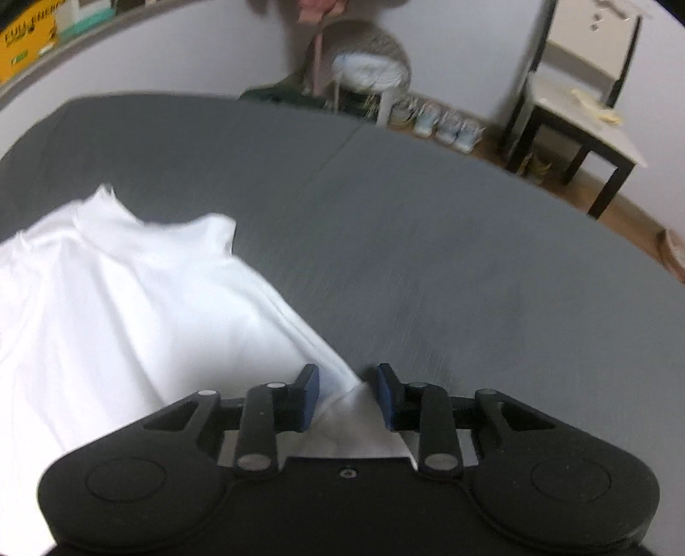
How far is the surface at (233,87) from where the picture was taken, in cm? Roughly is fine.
95 cm.

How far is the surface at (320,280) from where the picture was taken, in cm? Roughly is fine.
20 cm.

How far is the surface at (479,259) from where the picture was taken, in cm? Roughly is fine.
22 cm.

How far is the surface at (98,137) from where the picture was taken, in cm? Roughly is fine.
29 cm.

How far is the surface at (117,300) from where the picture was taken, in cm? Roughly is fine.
18 cm.

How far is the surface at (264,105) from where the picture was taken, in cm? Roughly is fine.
31 cm.

